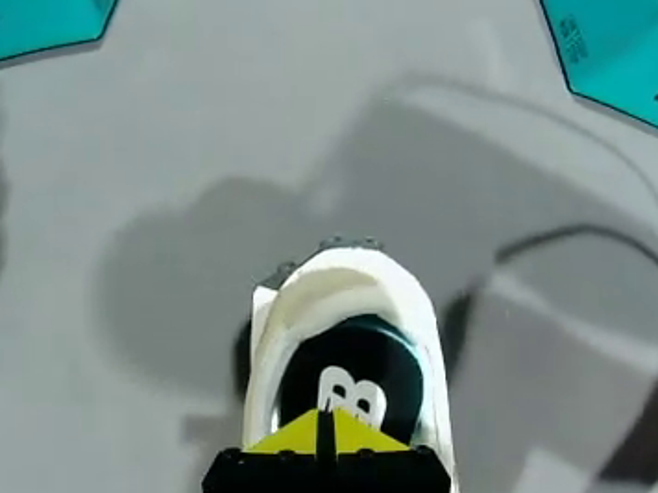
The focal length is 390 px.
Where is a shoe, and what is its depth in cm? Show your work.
Position in the image: (344, 335)
Opposite edges: (250, 374), (445, 387)
Span in pixels = √((445 − 250)² + (387 − 374)²) = 195 px
True span ≈ 7.6 cm
Distance from the camera = focal length × true span ÷ span in pixels = 390 × 7.6 ÷ 195 = 15.2 cm
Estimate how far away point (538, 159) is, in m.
0.261
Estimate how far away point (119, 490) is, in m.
0.203
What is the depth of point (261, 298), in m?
0.225
